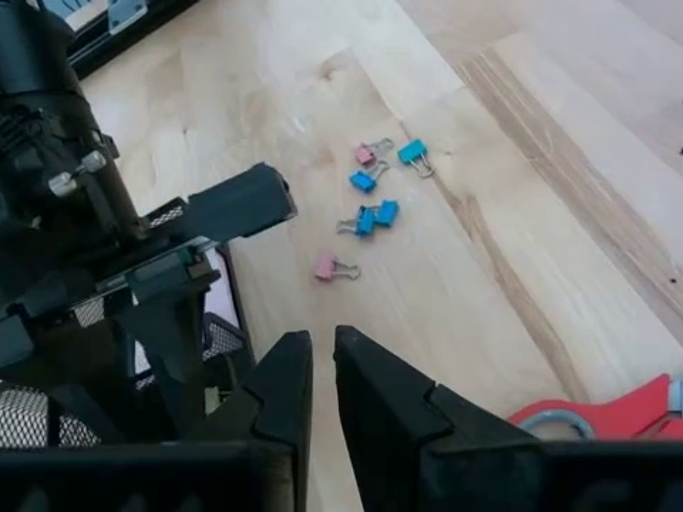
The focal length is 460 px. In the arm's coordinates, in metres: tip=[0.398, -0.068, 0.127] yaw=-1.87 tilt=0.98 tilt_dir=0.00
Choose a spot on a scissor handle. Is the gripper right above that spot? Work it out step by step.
Scissor handle: at (656, 414)
Spot straight below the gripper: (415, 443)
Gap right in the image ≈ 0.093 m
Gap up in the image ≈ 0.001 m
Image right, in the arm's axes = (cos(yaw), sin(yaw)) = (cos(-1.87), sin(-1.87)) = (-0.295, -0.956)
Image up, in the arm's axes = (-sin(yaw), cos(yaw)) = (0.956, -0.295)
Move = gap right × image right + gap up × image up = 0.093 × (-0.295, -0.956) + 0.001 × (0.956, -0.295) = (-0.026, -0.089) m
Goal = tip + move = (0.398, -0.068) + (-0.026, -0.089) = (0.372, -0.157) m
Length of the move = √((-0.026)² + (-0.089)²) = 0.093 m
Lined up (within 0.02 m)? 0.093 ≥ 0.02, so no
